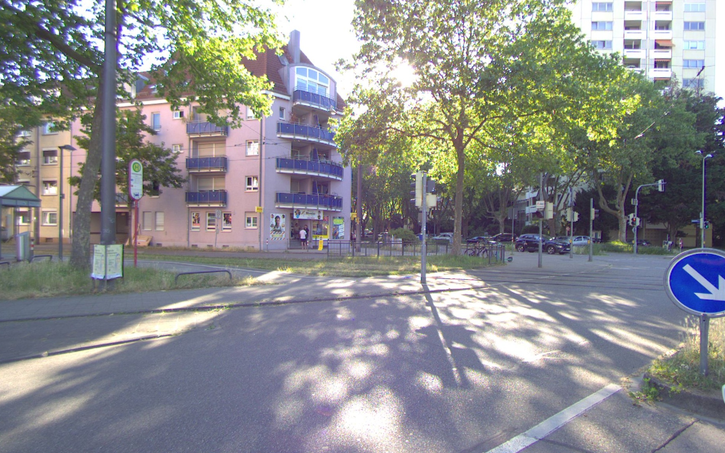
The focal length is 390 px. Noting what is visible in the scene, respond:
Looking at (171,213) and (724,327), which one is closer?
(724,327)

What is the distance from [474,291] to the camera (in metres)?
10.4

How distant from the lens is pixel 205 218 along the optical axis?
32.3m

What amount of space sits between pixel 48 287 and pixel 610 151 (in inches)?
1609

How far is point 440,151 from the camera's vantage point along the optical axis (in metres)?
24.5

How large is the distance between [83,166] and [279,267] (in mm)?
7079

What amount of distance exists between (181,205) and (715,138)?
60777 mm

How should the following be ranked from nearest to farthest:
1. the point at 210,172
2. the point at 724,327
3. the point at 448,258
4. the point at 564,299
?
1. the point at 724,327
2. the point at 564,299
3. the point at 448,258
4. the point at 210,172

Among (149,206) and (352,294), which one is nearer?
(352,294)

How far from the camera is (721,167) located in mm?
43721

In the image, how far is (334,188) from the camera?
35.7 meters

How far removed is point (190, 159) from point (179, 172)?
1519 mm

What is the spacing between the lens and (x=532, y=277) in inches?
530

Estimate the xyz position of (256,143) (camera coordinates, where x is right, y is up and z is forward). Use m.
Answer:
(-8.37, 6.30, 30.87)

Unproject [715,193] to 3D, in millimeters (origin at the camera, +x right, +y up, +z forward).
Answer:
(40239, 3647, 43963)

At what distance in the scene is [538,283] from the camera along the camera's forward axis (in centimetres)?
1204

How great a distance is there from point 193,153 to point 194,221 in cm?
554

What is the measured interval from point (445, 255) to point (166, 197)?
81.7 feet

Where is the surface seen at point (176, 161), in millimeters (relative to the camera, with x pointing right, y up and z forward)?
(-15709, 5288, 32940)

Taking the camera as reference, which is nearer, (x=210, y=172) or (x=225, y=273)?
(x=225, y=273)

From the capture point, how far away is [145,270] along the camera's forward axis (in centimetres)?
1269

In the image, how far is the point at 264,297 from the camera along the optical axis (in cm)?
879

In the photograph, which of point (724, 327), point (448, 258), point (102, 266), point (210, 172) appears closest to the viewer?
point (724, 327)
